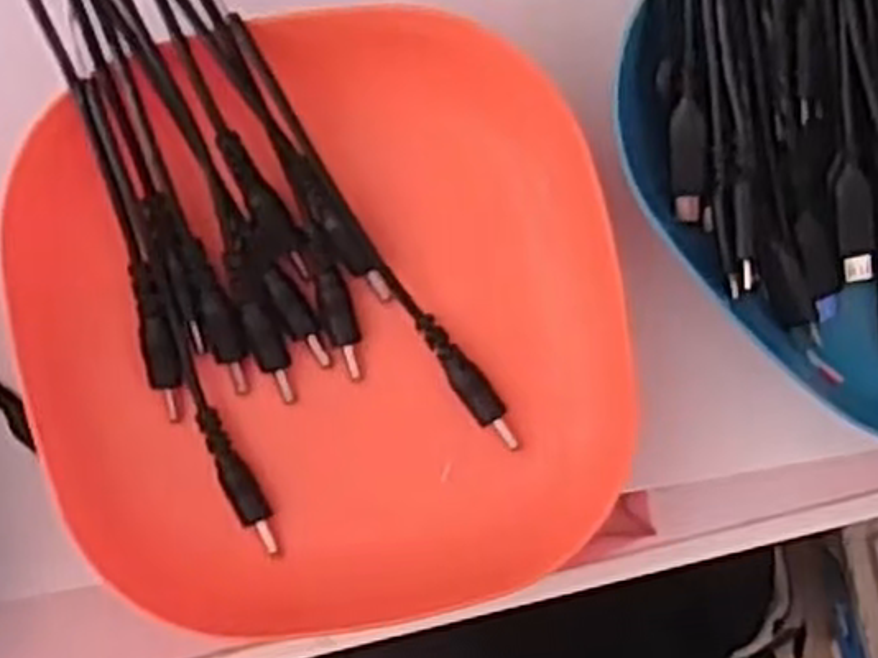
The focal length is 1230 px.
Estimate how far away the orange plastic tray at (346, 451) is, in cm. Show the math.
Edge pixels: (5, 322), (630, 322)
Real size ≈ 15.1 cm
Size in pixels = 630 - 5 = 625 px
Distance from the camera = focal length · real size / size in pixels = 1230 · 15.1 / 625 = 29.7 cm
